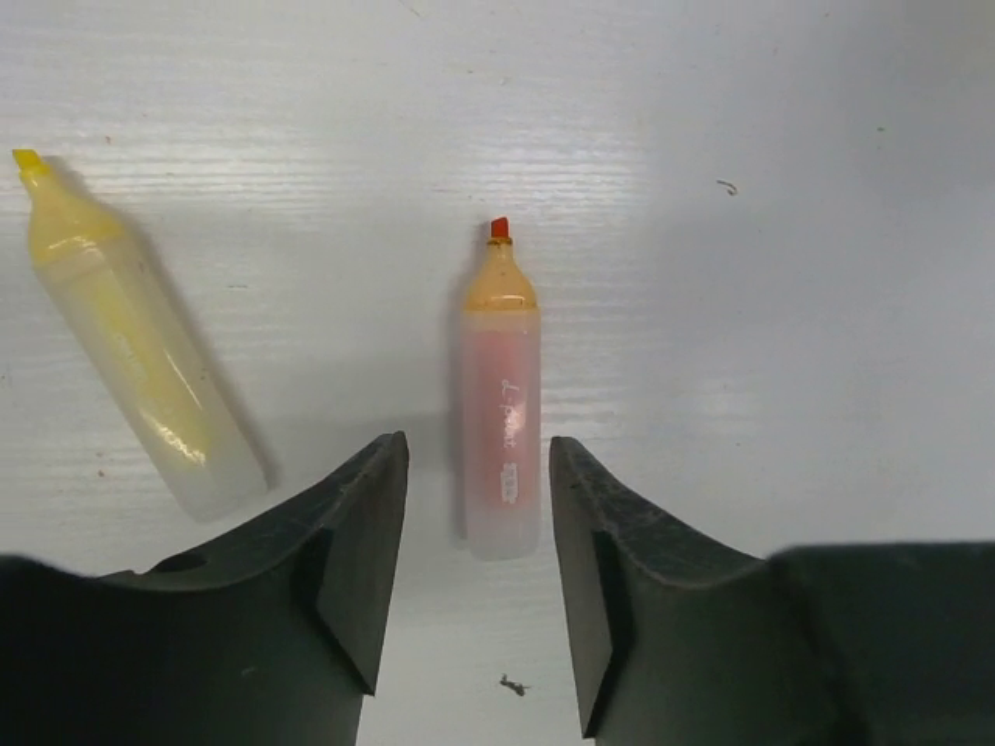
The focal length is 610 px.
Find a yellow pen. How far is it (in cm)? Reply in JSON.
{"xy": [98, 275], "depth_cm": 14.7}
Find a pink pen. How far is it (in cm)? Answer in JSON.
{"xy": [499, 310], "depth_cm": 17.2}
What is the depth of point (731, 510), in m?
0.22
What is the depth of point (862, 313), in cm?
21.3
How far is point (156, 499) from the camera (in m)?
0.17
